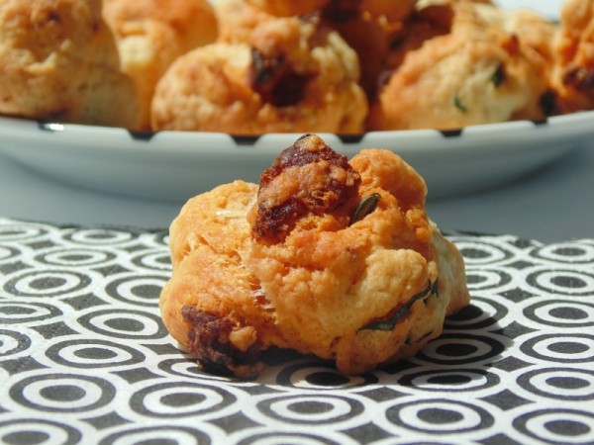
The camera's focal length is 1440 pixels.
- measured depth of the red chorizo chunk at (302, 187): 23.5 centimeters.
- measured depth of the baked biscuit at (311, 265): 23.0 centimeters.
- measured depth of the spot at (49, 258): 28.9 centimeters.
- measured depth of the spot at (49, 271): 27.9 centimeters.
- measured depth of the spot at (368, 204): 23.8 centimeters.
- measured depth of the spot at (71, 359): 23.2 centimeters.
